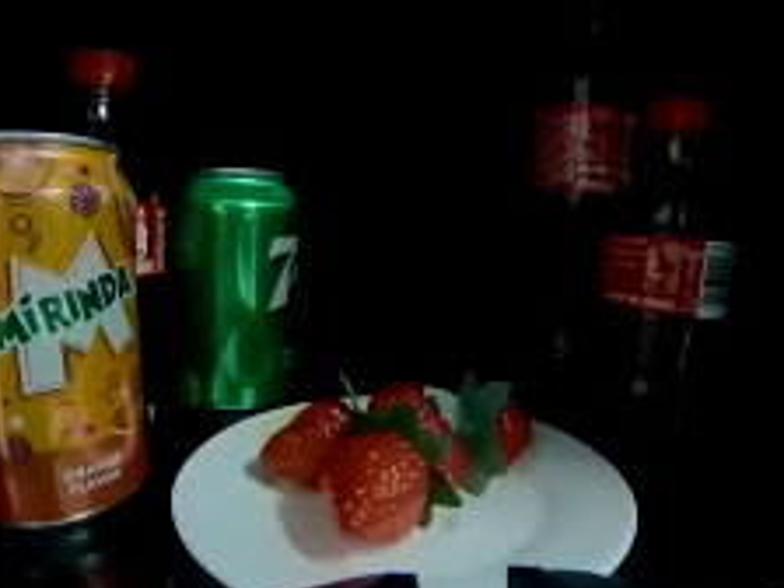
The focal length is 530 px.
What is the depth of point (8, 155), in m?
0.11
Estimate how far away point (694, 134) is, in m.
0.21
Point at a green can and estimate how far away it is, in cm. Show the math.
Pixel: (239, 292)
Endpoints: (176, 292), (292, 292)
Span in pixels = 292 - 176 = 116 px
Physical span: about 5.3 cm
Distance from the camera = focal length * physical span / span in pixels = 530 * 5.3 / 116 = 24.2 cm
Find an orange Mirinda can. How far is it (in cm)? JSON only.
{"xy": [36, 327], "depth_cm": 11.7}
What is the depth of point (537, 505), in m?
0.17
